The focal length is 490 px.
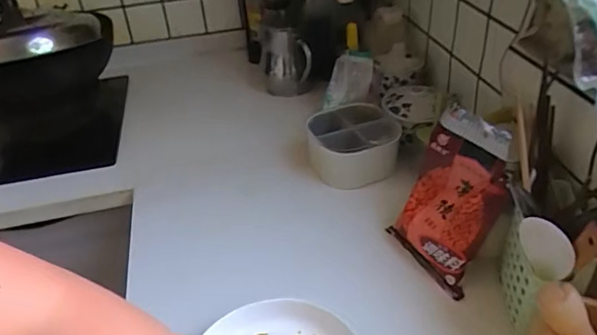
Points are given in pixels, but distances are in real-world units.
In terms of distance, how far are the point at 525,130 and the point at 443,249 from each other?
0.181 metres

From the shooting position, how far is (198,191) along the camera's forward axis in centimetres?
91.4

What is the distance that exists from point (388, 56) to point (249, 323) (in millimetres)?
543

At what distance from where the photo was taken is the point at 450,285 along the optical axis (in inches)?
24.93

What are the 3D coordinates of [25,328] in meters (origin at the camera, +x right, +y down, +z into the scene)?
(-0.144, 0.085, 0.259)

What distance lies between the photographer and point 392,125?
0.823 meters

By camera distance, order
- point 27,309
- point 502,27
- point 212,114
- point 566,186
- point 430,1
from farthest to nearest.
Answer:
point 212,114, point 430,1, point 502,27, point 566,186, point 27,309

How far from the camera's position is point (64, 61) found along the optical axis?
0.830 meters

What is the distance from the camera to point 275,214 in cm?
86.9

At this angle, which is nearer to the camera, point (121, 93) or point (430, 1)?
point (430, 1)

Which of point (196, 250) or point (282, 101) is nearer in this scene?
point (196, 250)

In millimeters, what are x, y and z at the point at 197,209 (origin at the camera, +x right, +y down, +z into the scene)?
(-182, 76, 891)

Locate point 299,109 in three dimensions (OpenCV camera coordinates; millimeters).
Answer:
(2, -131, 1115)

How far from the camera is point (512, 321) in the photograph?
0.591m

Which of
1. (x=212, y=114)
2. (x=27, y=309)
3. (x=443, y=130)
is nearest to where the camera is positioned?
(x=27, y=309)

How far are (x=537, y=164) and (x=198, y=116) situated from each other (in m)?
0.887

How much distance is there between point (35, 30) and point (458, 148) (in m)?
0.705

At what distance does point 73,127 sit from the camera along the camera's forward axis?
42.28 inches

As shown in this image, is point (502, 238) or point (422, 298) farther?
point (422, 298)

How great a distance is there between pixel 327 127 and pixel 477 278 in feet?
1.145

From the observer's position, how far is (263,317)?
59.7 cm

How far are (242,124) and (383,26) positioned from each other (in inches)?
18.01

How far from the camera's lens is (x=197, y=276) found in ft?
3.088
